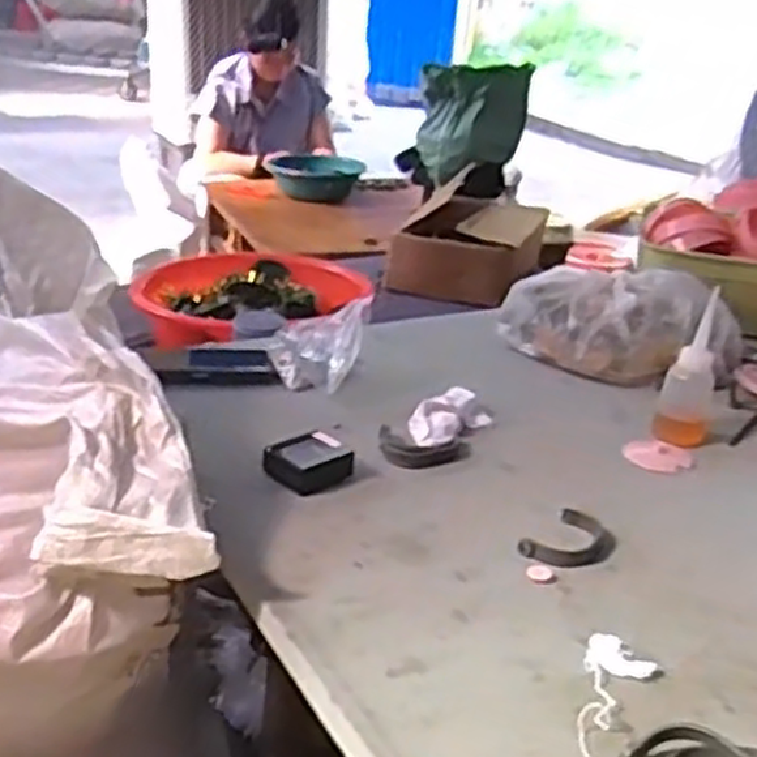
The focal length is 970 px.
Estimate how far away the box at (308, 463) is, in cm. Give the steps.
Edge pixels: (261, 463), (354, 463)
True span ≈ 8.1 cm
Span in pixels = 354 − 261 = 93 px
Depth = focal length × true span ÷ span in pixels = 970 × 8.1 ÷ 93 = 84.5 cm
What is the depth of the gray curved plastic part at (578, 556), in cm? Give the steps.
Edge pixels: (517, 543), (616, 543)
True span ≈ 7.9 cm
Span in pixels = 616 − 517 = 99 px
Depth = focal length × true span ÷ span in pixels = 970 × 7.9 ÷ 99 = 77.4 cm
